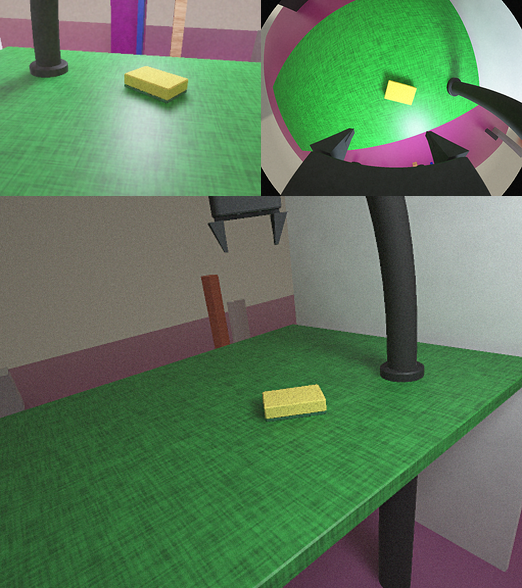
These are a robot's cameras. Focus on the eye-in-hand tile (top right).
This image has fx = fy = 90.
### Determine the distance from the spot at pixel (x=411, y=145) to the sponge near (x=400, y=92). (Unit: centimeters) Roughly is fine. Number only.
125

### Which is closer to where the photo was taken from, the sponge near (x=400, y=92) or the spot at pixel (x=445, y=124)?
sponge near (x=400, y=92)

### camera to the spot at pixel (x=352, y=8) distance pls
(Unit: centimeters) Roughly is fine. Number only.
27

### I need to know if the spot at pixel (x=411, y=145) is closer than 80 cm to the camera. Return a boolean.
false

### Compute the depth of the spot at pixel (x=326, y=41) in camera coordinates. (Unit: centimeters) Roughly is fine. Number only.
31

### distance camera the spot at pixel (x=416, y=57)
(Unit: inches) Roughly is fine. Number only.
13

